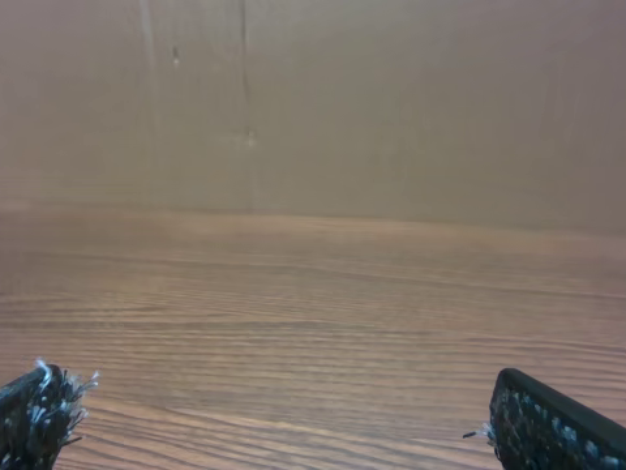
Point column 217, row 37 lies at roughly 550 mm from the camera.
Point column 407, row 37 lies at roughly 529 mm from the camera.
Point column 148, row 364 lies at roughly 350 mm from the camera.
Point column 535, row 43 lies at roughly 518 mm from the camera.
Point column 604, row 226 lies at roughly 599 mm from the camera.
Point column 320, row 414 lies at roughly 310 mm from the camera.
